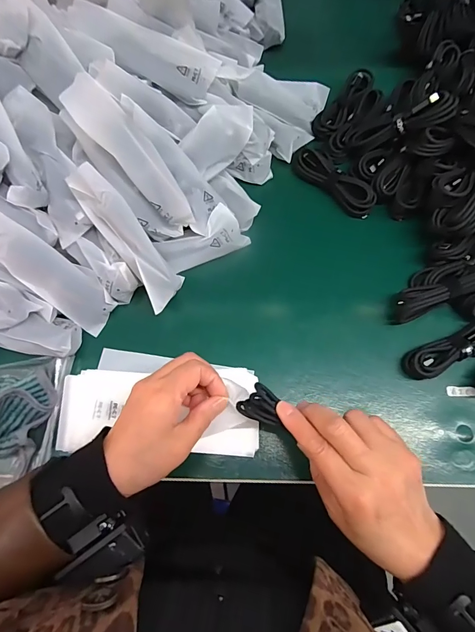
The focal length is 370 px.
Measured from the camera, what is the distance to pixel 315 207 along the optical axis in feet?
1.45

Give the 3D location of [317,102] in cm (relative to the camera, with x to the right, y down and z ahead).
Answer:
(9.9, -26.7, 45.7)

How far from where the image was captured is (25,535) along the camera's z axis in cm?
24.9

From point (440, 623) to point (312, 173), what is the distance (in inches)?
16.94

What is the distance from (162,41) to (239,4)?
0.16m

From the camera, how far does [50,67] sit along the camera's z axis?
348 mm

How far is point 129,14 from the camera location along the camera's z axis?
0.39 meters

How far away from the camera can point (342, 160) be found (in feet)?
1.47

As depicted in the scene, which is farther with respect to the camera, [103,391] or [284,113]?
[284,113]

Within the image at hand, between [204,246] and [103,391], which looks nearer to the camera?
[103,391]

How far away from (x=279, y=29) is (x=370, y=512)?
58.5 centimetres

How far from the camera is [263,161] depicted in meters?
0.43

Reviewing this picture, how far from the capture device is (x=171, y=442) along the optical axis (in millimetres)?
279

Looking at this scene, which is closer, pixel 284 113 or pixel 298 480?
pixel 298 480

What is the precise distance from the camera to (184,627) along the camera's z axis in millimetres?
193

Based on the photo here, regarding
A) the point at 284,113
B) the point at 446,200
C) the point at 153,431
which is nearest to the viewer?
the point at 153,431

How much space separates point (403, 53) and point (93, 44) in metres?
0.39

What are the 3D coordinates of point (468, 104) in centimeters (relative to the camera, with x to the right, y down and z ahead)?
(27.4, -25.2, 43.5)

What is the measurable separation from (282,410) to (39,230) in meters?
0.30

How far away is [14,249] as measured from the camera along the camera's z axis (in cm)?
35.8

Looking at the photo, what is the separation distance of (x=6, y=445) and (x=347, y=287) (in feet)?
1.25

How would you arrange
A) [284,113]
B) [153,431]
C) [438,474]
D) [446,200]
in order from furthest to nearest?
[284,113] > [446,200] > [438,474] > [153,431]

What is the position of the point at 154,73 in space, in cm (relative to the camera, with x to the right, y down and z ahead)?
(-8.8, -25.9, 39.0)
